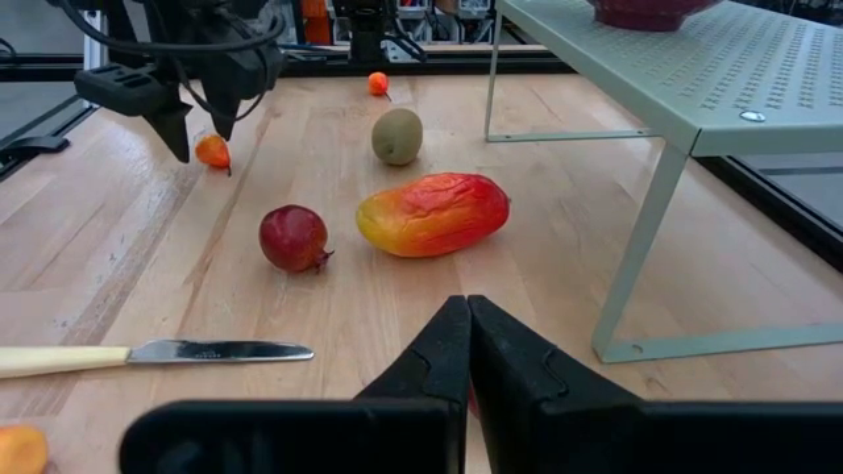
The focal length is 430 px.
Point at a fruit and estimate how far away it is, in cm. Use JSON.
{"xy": [423, 219], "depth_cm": 31.4}
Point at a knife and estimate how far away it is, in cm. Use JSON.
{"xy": [24, 361], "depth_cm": 24.5}
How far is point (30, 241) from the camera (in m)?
0.34
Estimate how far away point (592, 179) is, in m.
0.44
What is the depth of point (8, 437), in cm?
19.4
